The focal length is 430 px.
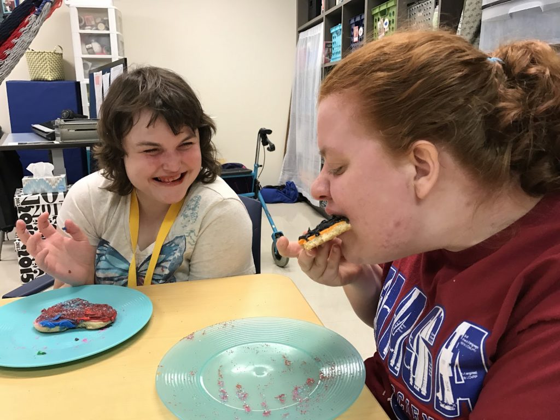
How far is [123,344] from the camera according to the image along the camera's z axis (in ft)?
3.02

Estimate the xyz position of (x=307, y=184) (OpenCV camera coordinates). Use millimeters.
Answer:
(290, -272, 4637)

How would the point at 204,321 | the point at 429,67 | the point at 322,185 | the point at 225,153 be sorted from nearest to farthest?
1. the point at 429,67
2. the point at 322,185
3. the point at 204,321
4. the point at 225,153

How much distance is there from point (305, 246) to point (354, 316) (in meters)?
1.68

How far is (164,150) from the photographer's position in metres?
1.29

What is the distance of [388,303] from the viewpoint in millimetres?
923

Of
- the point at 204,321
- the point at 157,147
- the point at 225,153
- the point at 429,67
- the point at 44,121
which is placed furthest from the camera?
the point at 225,153

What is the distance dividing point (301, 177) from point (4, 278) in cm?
295

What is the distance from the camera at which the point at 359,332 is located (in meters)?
2.30

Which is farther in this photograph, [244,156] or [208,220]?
[244,156]

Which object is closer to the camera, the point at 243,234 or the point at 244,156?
the point at 243,234

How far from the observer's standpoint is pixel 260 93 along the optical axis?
505cm

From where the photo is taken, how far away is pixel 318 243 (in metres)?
0.86

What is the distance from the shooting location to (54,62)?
13.8 ft

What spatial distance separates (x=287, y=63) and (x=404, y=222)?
469cm

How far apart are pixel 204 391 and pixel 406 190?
1.59 ft

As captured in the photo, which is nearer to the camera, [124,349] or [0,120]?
[124,349]

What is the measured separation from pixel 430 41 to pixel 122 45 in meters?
4.39

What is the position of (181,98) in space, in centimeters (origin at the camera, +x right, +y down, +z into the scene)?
(-29, -33, 130)

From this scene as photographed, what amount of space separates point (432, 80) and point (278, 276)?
74 cm

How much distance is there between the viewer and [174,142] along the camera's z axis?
1.29m

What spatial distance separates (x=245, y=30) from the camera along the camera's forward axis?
4824 millimetres

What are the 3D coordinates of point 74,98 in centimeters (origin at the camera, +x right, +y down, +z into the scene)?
(-201, -109, 423)
